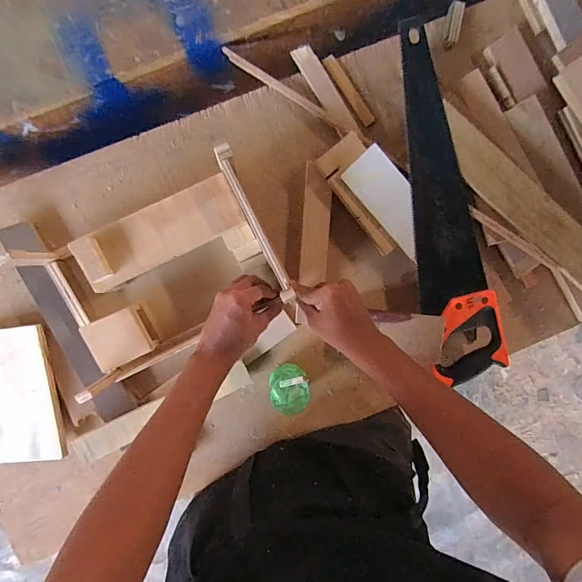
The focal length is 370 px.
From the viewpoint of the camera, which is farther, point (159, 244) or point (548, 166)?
point (548, 166)

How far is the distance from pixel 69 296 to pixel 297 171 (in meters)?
0.362

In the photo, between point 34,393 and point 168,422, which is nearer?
point 168,422

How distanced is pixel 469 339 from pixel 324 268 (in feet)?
0.822

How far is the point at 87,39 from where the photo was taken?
19.97 inches

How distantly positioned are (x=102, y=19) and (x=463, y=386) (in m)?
1.459

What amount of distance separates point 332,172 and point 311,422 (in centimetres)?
38.1

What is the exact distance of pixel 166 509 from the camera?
349mm

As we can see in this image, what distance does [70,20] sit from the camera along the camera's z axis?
19.85 inches

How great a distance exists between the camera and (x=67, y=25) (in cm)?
50.4

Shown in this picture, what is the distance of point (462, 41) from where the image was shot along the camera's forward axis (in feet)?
1.772

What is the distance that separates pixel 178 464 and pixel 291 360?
0.238 m

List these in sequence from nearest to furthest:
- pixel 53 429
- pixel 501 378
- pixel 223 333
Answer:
pixel 223 333
pixel 53 429
pixel 501 378

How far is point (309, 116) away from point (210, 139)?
0.147m

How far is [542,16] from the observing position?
1.739 feet

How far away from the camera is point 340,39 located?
63.1 cm

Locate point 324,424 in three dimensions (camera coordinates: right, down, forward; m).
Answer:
(0.054, 0.214, 0.575)

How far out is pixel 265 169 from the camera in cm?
54.6

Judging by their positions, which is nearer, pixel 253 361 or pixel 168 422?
pixel 168 422

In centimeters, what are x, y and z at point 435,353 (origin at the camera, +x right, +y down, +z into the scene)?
(21.4, 9.2, 52.6)

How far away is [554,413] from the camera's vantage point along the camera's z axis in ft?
4.629

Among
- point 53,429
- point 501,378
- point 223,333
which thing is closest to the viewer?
point 223,333

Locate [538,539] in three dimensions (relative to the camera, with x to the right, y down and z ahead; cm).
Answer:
(21.5, 21.6, 30.2)
